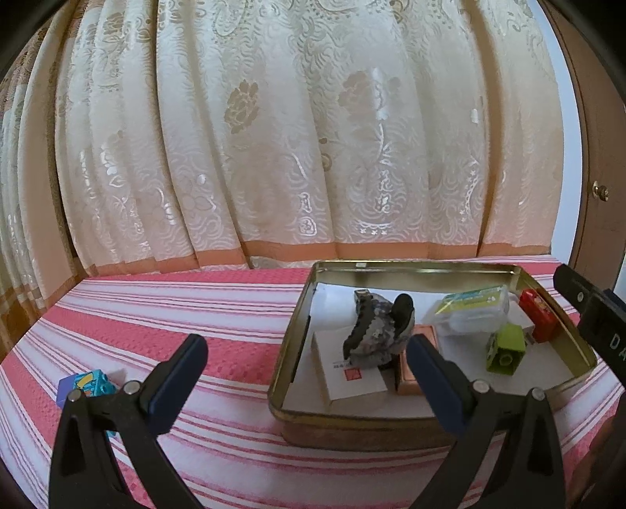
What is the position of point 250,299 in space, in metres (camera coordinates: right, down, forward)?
(-0.074, 0.042, 0.315)

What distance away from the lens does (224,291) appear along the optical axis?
1.108 feet

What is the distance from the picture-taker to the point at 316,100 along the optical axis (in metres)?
0.284

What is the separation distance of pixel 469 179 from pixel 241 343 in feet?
1.325

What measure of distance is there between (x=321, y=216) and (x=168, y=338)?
0.269 metres

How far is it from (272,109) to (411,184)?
0.224m

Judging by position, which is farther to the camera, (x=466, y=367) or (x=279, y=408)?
(x=466, y=367)

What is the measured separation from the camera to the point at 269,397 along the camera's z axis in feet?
0.401

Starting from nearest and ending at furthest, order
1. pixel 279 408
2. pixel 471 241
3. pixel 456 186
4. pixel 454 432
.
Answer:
1. pixel 454 432
2. pixel 279 408
3. pixel 456 186
4. pixel 471 241

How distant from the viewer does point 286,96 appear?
0.258 metres

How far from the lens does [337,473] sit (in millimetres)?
114

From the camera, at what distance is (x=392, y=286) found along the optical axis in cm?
28.3

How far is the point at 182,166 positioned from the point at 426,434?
15.97 inches

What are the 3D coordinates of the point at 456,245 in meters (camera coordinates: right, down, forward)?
(0.264, -0.040, 0.360)

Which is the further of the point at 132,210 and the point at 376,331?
the point at 132,210

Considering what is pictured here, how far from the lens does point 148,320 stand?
10.89 inches

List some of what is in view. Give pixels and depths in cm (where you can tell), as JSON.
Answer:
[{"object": "clear plastic box", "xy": [472, 313]}, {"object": "gold tin tray", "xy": [391, 267], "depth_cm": 27.5}, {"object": "cream patterned curtain", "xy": [313, 137], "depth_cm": 29.3}, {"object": "white card box", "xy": [344, 370], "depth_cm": 16.1}, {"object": "blue toy block", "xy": [84, 386]}, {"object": "red block", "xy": [538, 315]}]

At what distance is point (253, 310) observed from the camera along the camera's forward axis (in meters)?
0.292
